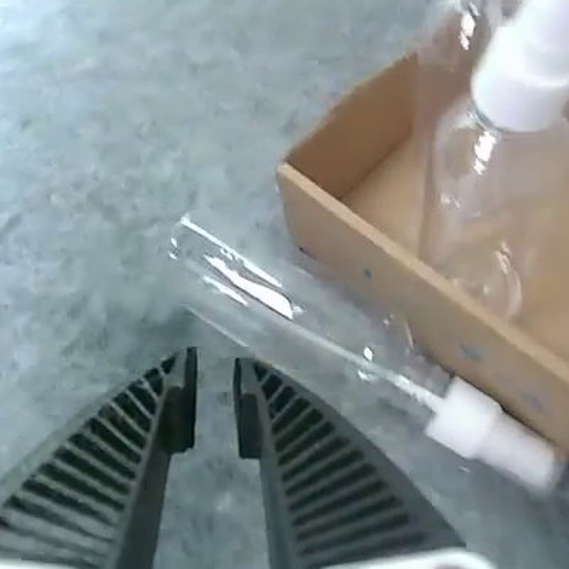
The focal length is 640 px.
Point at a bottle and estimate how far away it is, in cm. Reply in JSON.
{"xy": [288, 315], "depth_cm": 27.1}
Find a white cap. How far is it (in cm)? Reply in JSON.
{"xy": [469, 422], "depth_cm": 23.3}
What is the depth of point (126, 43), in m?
0.378
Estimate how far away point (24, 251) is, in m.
0.310
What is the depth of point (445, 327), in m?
0.227
